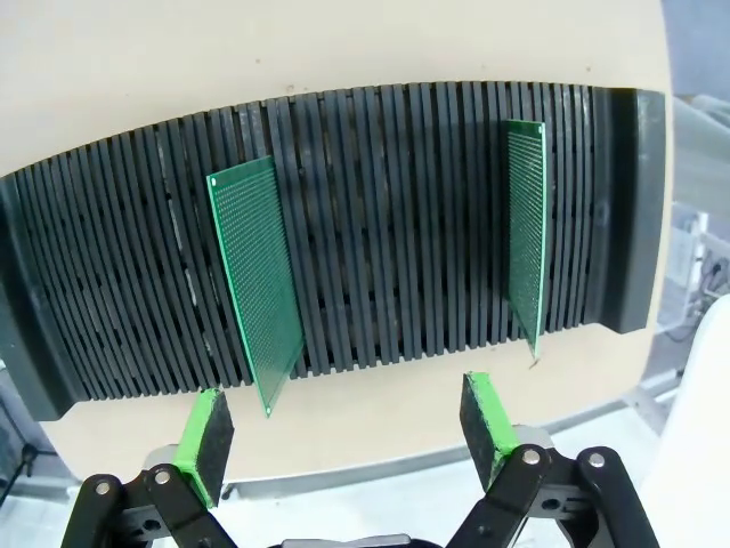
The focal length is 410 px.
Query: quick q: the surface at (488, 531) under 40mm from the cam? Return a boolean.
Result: False
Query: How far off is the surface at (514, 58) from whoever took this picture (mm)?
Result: 232mm.
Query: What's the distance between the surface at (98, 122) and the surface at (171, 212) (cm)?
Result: 8.4cm.
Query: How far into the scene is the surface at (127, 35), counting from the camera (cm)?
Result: 19.4cm.
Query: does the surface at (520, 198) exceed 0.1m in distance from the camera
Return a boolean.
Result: True
